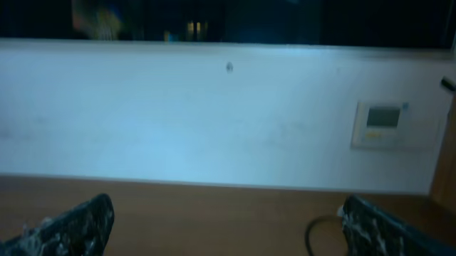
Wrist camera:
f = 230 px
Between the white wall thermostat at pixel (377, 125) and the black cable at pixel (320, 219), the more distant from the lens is the white wall thermostat.
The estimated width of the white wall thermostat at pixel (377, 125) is 5.6 inches.
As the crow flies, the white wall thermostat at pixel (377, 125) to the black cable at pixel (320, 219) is 12.0 inches.
